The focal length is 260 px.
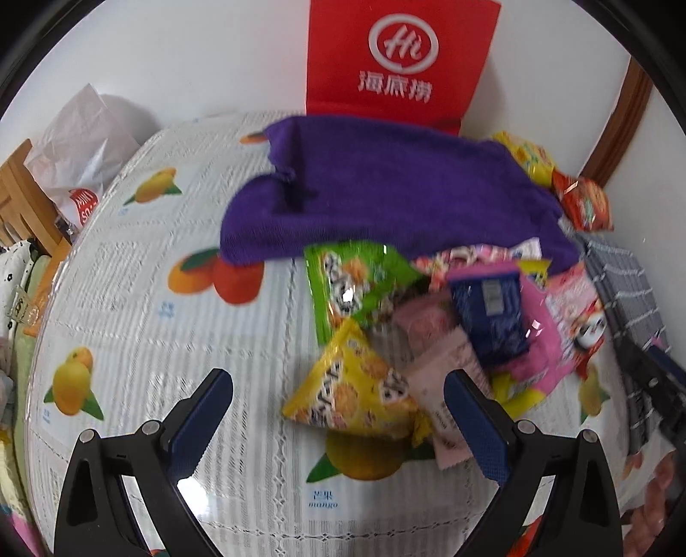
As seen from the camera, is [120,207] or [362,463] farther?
[120,207]

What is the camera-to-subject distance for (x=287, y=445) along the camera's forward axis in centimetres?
13.8

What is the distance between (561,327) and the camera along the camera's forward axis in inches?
5.66

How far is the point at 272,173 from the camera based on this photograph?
19.6cm

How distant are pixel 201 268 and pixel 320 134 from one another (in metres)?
0.218

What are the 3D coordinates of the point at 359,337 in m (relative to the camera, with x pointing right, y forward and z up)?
(0.012, 0.155, -0.024)

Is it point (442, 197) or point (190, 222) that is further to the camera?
point (442, 197)

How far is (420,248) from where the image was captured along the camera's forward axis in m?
0.195

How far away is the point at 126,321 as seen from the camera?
0.162 metres

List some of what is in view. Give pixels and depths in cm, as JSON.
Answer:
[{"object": "yellow triangular packet", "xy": [356, 386], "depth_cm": 11.9}]

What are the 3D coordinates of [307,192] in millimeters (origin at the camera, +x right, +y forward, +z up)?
(-31, 240, 102)

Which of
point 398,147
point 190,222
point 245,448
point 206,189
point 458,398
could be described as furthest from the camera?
point 398,147

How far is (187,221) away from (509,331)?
0.926 feet

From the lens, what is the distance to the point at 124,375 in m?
0.142

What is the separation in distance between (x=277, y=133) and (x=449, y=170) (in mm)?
222

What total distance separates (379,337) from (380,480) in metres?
0.097

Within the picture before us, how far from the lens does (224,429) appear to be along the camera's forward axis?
0.137 metres

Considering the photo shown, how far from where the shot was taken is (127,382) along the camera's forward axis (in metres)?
0.139
